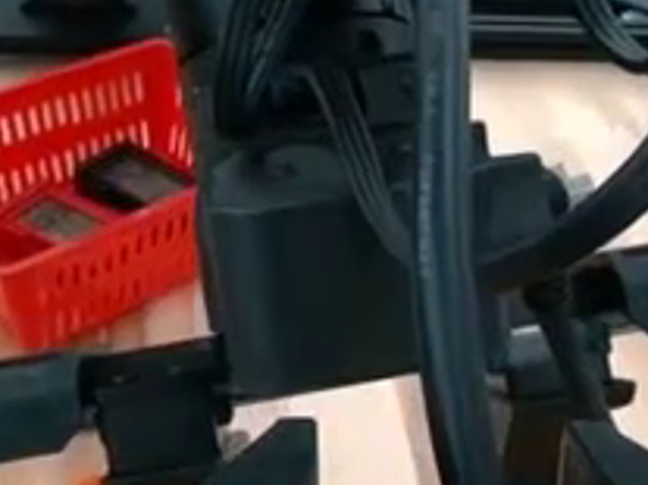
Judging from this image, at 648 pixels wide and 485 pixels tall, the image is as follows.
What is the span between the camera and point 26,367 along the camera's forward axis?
0.21 metres

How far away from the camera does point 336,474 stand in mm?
365

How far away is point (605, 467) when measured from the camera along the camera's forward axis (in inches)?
3.53

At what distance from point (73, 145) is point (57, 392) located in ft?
0.94

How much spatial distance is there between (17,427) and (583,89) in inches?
18.64

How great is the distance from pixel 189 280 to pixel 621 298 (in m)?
0.25

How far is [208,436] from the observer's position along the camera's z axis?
0.22m

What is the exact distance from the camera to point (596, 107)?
1.943ft

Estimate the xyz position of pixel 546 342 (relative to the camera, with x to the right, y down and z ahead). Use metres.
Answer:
(0.046, 0.021, 0.208)

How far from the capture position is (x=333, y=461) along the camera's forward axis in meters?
0.37

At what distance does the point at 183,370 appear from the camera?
21.8 centimetres

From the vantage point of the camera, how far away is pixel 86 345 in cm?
40.5

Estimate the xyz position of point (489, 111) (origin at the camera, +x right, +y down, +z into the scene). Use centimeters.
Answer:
(9.4, -7.4, 57.8)

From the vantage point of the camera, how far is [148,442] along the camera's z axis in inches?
8.46

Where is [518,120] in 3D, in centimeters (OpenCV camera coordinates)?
(11.0, -6.8, 57.5)

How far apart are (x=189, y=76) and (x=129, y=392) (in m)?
0.07
